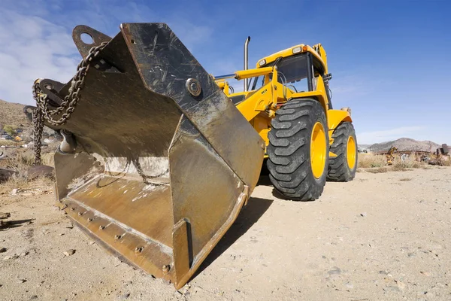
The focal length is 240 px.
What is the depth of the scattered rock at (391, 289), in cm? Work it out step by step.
Opposite edges: (382, 288), (400, 290)
True size ≈ 10.5 cm
Size in the image = √((400 − 382)² + (290 − 288)²) = 18 px
Depth = focal length × true size ÷ size in the image = 240 × 10.5 ÷ 18 = 140.0 cm
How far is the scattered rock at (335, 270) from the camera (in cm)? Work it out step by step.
Opposite edges: (327, 272), (341, 271)
True size ≈ 9.6 cm
Size in the image = √((341 − 327)² + (272 − 271)²) = 14 px
Depth = focal length × true size ÷ size in the image = 240 × 9.6 ÷ 14 = 164.6 cm
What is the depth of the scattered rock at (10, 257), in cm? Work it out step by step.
Opposite edges: (2, 259), (19, 255)
True size ≈ 14.1 cm
Size in the image = √((19 − 2)² + (259 − 255)²) = 17 px
Depth = focal length × true size ÷ size in the image = 240 × 14.1 ÷ 17 = 199.1 cm
